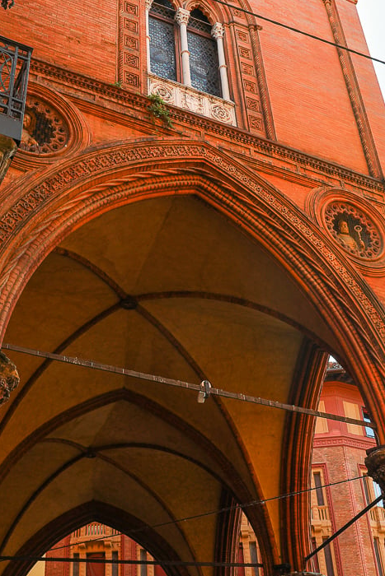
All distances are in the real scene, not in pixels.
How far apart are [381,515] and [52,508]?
9.91m

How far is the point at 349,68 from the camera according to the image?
1372 centimetres

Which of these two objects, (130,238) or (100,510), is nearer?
(130,238)

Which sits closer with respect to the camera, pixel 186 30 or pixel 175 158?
pixel 175 158

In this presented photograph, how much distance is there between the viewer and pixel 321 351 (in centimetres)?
1306

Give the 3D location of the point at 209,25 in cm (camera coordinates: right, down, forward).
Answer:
(28, -428, 1280)

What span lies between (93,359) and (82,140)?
548cm

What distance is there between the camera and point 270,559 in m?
12.9

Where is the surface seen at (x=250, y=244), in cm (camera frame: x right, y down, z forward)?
(82, -62, 1132)

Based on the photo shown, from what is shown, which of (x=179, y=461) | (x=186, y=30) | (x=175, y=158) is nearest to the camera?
(x=175, y=158)

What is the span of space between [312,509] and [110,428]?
29.7ft

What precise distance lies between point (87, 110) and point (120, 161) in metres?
0.86

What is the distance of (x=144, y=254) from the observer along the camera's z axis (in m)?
11.9

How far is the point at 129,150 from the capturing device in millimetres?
9557

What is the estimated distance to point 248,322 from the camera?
12935 mm

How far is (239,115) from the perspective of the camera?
11519mm

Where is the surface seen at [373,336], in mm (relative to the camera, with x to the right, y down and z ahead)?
(2292, 622, 10097)

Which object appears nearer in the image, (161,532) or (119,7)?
(119,7)

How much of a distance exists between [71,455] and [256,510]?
14.8 ft

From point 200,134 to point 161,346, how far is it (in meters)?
4.35

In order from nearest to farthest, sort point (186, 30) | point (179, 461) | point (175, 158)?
point (175, 158) → point (186, 30) → point (179, 461)

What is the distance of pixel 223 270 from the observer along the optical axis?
12.0 metres

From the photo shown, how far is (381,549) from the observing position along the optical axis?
2178 cm
